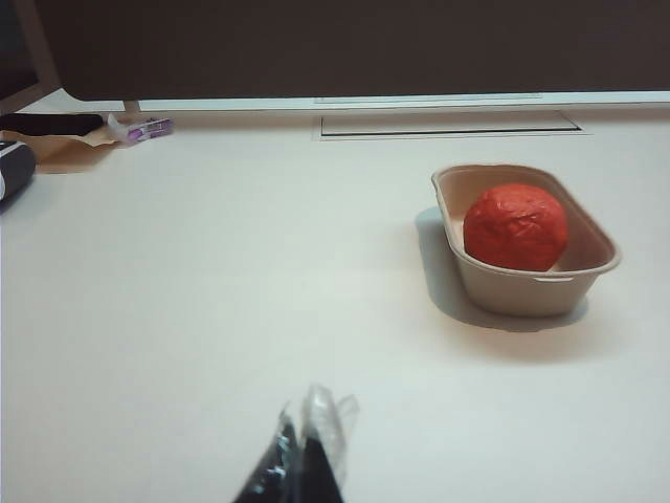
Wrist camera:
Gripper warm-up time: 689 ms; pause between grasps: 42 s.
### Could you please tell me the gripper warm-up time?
689 ms

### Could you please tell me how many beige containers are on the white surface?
There is one beige container.

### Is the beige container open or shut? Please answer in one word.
Open

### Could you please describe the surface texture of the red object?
It looks wrinkled and crinkly.

### How long would a straight line from the surface at (156, 297) to the beige paper lunchbox at (523, 292) be, in meters? A rough figure will do. Format: JSON
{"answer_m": 0.27}

### distance camera the surface at (433, 61)
Answer in meters. A rough figure will do. Format: JSON
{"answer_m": 0.76}

### What distance separates the surface at (126, 279) from the surface at (41, 475), in meters? A rough figure will do. Format: JSON
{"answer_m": 0.18}

### Which is farther out, the beige paper lunchbox at (523, 292) or the surface at (156, 297)? Format: JSON
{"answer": "surface at (156, 297)"}

